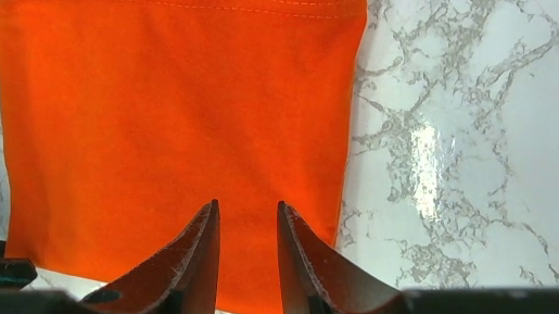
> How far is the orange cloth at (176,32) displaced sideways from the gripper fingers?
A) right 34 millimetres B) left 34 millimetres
B
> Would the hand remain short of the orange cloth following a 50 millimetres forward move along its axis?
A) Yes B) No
A
